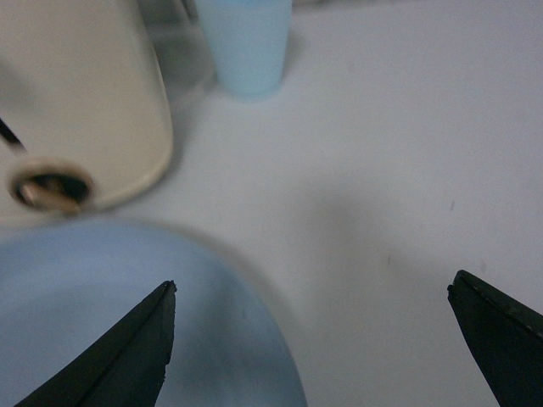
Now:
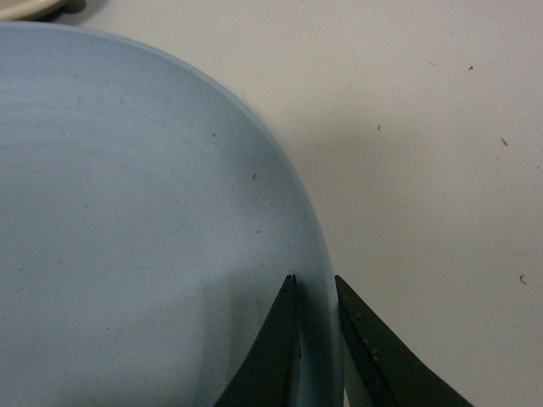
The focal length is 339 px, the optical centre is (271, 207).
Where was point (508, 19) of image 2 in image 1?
[475, 164]
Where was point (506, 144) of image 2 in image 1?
[483, 271]
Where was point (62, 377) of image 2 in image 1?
out of view
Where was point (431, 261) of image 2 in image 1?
[436, 372]
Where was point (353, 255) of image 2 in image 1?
[379, 371]
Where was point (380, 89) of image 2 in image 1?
[386, 231]
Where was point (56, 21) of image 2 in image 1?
[148, 193]
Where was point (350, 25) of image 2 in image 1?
[358, 177]
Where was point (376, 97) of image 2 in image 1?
[383, 237]
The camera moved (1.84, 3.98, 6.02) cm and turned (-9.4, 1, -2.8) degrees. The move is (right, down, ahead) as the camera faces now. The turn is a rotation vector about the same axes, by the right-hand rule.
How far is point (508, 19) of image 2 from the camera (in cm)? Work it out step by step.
Same point in image 1: (475, 164)
Lens distortion: small
With the camera's turn undone = (475, 164) rotated by (9.4, -1, 2.8) degrees = (477, 117)
Parallax in y = 117 − 19 = 98 px
Pixels from centre = 117 − 207 = -90 px
Depth = (focal length × move down − pixels from centre × move ahead) ÷ parallax = (339 × 3.98 − (-90) × 6.02) ÷ 98 = (1349.22 − (-541.8)) ÷ 98 = 1891.02 ÷ 98 = 19.3 cm
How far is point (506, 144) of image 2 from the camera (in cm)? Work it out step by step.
Same point in image 1: (483, 271)
Lens distortion: small
With the camera's turn undone = (483, 271) rotated by (9.4, -1, 2.8) degrees = (469, 224)
Parallax in y = 224 − 144 = 80 px
Pixels from centre = 224 − 207 = 17 px
Depth = (focal length × move down − pixels from centre × move ahead) ÷ parallax = (339 × 3.98 − 17 × 6.02) ÷ 80 = (1349.22 − 102.34) ÷ 80 = 1246.88 ÷ 80 = 15.6 cm
